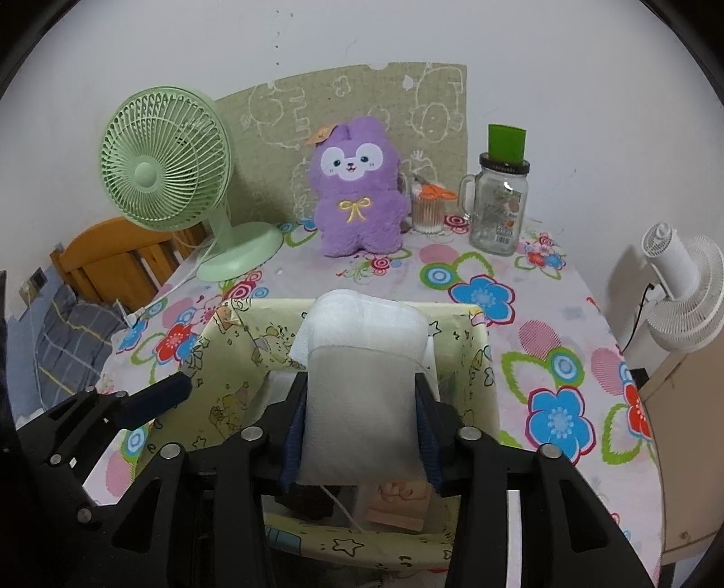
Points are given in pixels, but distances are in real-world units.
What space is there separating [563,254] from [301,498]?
1.561 ft

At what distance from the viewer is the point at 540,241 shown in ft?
1.282

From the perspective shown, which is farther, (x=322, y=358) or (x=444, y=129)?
(x=444, y=129)

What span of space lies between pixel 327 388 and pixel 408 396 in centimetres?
3.1

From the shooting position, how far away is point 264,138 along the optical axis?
1.352ft

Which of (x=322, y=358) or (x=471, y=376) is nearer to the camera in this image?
(x=322, y=358)

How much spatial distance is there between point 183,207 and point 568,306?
510 millimetres

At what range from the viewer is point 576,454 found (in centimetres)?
16.1

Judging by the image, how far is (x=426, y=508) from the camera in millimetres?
152

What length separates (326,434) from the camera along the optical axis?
0.093 m

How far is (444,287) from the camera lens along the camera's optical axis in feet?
1.097

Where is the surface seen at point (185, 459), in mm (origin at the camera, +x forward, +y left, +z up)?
(61, 51, -44)

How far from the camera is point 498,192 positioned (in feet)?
1.026

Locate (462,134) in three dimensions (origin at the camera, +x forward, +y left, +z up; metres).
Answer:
(0.373, -0.171, 0.291)

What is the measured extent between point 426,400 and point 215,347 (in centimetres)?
16.3

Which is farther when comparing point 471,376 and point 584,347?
point 584,347

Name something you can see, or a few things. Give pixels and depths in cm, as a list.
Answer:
- white padded pack [366,326]: 12.0 cm
- box [479,362]: 14.7 cm

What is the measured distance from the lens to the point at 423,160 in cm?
41.9
